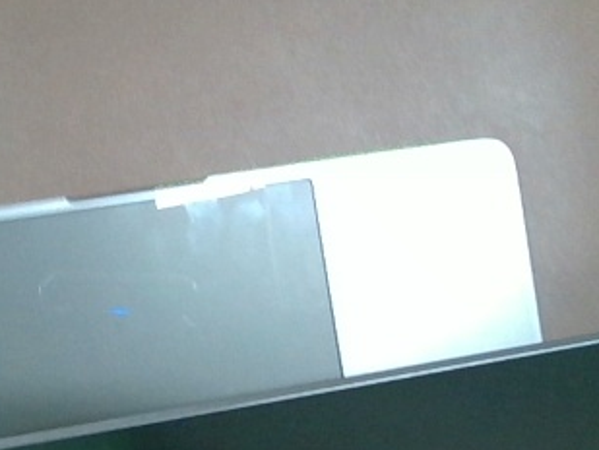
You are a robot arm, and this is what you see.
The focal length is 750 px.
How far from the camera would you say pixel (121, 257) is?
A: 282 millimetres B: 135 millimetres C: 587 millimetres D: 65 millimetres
A
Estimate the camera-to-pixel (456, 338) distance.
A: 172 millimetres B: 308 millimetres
B
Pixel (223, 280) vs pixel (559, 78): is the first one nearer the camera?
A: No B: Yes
B
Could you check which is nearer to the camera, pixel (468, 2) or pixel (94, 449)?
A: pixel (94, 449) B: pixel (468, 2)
A
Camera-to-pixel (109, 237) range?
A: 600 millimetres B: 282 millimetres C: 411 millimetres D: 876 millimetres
B
